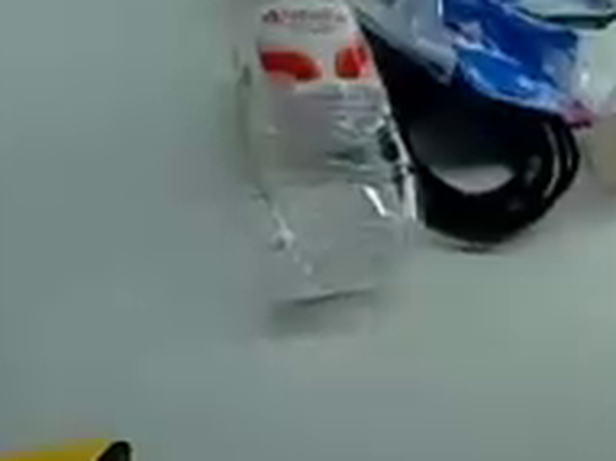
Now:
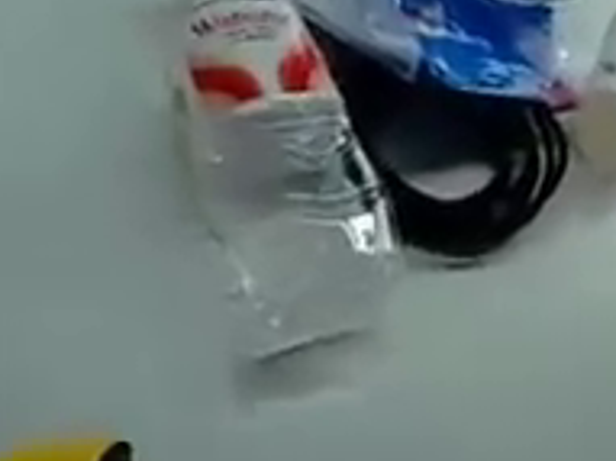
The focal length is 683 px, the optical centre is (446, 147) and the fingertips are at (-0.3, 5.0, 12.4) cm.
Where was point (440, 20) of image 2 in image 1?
[477, 36]
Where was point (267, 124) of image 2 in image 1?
[321, 102]
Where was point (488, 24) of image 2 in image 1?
[520, 44]
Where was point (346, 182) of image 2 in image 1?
[382, 158]
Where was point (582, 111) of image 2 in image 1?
[596, 129]
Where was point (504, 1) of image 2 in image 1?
[536, 25]
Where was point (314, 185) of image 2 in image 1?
[354, 157]
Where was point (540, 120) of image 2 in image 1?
[557, 133]
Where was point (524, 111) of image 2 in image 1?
[543, 123]
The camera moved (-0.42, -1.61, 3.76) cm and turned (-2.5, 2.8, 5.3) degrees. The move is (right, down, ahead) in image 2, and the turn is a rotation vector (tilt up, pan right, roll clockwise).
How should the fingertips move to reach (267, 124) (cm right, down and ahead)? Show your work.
Same point in image 1: (321, 102)
Lens distortion: small
Without the rotation = (321, 102) rotated by (2.5, -2.8, -5.3) degrees = (281, 85)
Shift in y = 85 − 124 = -39 px
Pixels from centre = 85 − 147 = -62 px
Depth = (focal length × move down − pixels from centre × move ahead) / shift = (683 × (-1.61) − (-62) × 3.76) / (-39) = (-1099.63 − (-233.12)) / (-39) = -866.51 / (-39) = 22.2 cm
Right of the camera ≈ -6.0 cm
Down from the camera ≈ -0.8 cm
Offset = (right, down, depth) − fingertips = (-6.0, -0.8, 22.2) − (-0.3, 5.0, 12.4) = (-5.7, -5.8, 9.8) cm
Between the fingers? no
